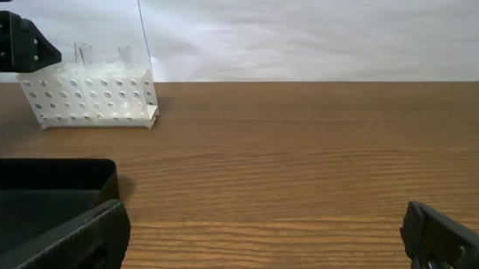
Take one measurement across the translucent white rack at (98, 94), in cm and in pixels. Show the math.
Real span ≈ 18.5 cm
Edges: (31, 106), (153, 84)
Span in the image = √((153 − 31)² + (106 − 84)²) = 124 px
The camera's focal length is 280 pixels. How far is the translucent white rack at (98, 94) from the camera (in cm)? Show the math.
Depth = focal length × real span / span in the image = 280 × 18.5 / 124 = 41.8 cm
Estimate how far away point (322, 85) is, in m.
0.618
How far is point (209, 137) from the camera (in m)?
0.443
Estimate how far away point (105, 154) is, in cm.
40.1
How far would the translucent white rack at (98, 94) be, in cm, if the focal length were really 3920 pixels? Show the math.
Depth = focal length × real span / span in the image = 3920 × 18.5 / 124 = 584.8 cm
